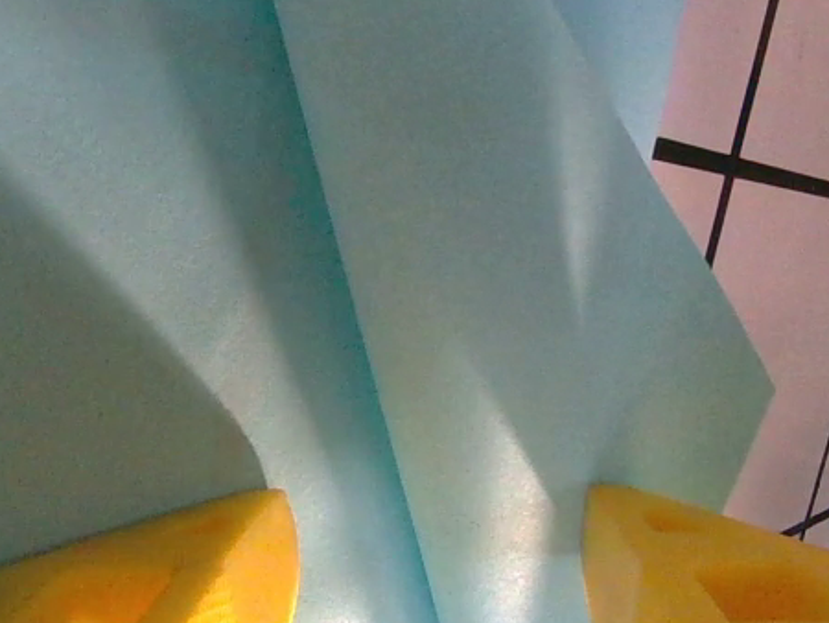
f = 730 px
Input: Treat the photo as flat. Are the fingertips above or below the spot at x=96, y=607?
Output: Above.
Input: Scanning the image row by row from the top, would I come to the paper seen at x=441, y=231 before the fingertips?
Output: Yes.
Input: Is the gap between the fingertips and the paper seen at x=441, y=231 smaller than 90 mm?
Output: Yes.
